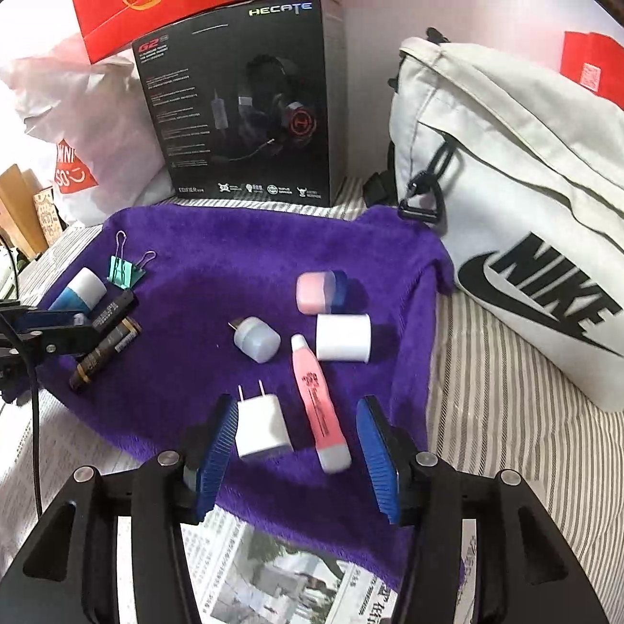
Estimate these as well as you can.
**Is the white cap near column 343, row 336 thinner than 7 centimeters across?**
yes

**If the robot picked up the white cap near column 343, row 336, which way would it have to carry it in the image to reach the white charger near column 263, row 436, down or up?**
down

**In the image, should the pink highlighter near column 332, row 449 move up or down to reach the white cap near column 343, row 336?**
up

